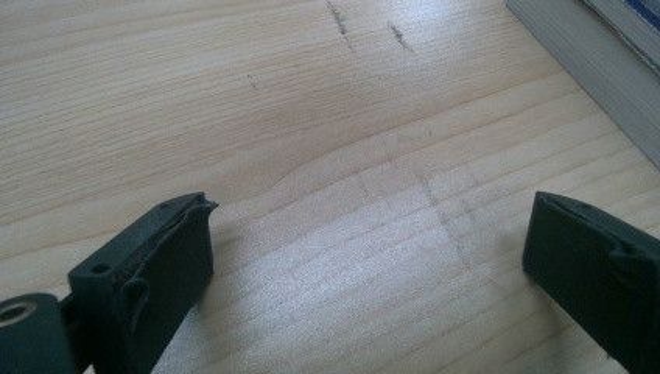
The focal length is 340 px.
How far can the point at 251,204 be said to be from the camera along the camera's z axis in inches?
4.33

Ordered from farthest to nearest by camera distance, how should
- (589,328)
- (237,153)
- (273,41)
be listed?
(273,41) → (237,153) → (589,328)

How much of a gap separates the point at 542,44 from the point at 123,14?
182mm

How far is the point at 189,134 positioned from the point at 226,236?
0.140ft

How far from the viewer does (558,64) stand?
0.134m

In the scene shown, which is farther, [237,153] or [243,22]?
[243,22]

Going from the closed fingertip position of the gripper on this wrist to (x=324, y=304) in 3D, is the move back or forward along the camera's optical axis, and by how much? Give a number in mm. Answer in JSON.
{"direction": "back", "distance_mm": 18}

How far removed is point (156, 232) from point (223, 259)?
3.7 cm

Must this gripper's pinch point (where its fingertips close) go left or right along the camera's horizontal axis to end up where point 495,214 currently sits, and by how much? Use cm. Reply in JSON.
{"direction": "right", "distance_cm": 4.3}

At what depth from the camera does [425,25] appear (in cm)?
14.5

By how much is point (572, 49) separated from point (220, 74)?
13.6 centimetres

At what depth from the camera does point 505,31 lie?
0.143 m

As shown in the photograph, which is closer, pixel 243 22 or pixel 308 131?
pixel 308 131

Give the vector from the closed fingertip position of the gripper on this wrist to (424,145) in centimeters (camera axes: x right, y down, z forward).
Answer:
(2.3, -2.2, 0.5)

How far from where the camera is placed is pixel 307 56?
0.138m

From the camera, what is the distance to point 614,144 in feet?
0.385

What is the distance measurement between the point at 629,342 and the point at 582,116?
3.54 inches

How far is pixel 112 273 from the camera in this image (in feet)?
0.180

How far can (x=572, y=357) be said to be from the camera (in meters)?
0.089

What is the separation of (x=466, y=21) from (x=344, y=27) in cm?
5.3

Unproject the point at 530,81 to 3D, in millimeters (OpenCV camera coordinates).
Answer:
(77, -41, 130)

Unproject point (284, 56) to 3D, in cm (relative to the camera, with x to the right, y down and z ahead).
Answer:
(-1.9, -5.3, 13.8)

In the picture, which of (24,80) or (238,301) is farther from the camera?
(24,80)

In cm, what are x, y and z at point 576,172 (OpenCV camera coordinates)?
(8.3, -0.5, 11.3)

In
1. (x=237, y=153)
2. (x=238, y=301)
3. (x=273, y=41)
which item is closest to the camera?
(x=238, y=301)

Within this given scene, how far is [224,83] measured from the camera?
132 millimetres

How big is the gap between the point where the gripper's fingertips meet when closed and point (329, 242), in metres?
0.017
